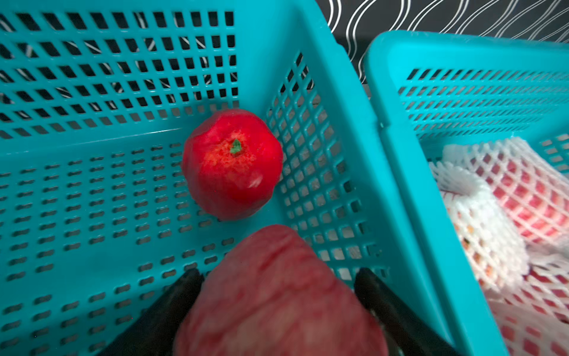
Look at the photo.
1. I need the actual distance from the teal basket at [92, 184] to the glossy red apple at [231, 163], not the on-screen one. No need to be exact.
Around 13 centimeters.
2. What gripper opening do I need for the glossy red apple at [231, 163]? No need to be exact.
Around 7 centimeters.
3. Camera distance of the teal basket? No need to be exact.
Around 16 centimeters.
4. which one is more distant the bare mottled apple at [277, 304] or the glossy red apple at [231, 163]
The glossy red apple.
